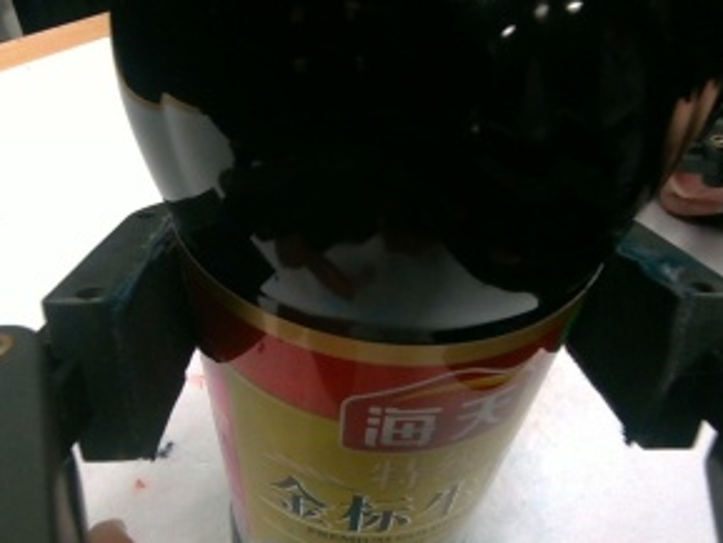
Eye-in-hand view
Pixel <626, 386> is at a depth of 8.8 cm.
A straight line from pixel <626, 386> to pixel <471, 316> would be 3.8 cm long.
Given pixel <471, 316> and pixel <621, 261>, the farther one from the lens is pixel <621, 261>.
